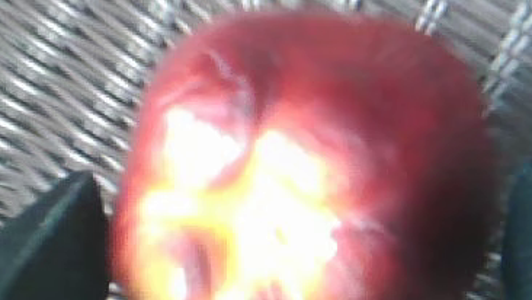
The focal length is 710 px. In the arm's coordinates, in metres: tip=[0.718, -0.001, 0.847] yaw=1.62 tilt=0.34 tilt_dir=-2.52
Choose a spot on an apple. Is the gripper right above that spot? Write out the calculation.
Apple: pixel (348, 214)
Spot straight below the gripper: (310, 228)
Gap right in the image: about 0.010 m
Gap up in the image: about 0.013 m
Image right, in the arm's axes = (cos(yaw), sin(yaw)) = (cos(1.62), sin(1.62)) = (-0.049, 0.999)
Image up, in the arm's axes = (-sin(yaw), cos(yaw)) = (-0.999, -0.049)
Move = gap right * image right + gap up * image up = 0.010 * (-0.049, 0.999) + 0.013 * (-0.999, -0.049) = (-0.013, 0.009) m
Goal = tip + move = (0.718, -0.001) + (-0.013, 0.009) = (0.705, 0.008) m
Length of the move = sqrt((-0.013)^2 + 0.009^2) = 0.016 m
Lined up (within 0.02 m)? 0.016 < 0.02, so yes
